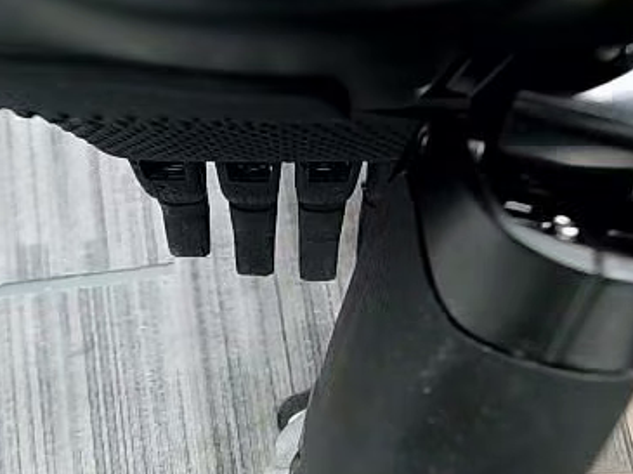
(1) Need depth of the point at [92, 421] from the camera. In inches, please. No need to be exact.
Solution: 22 inches.
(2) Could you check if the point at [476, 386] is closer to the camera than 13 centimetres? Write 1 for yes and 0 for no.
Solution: 1
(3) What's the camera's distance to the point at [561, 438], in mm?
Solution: 60 millimetres.
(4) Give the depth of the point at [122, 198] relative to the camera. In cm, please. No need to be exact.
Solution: 62 centimetres.
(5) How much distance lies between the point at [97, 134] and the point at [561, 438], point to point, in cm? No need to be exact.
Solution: 8 centimetres.
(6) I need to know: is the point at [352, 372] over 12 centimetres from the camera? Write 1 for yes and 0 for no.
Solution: 0
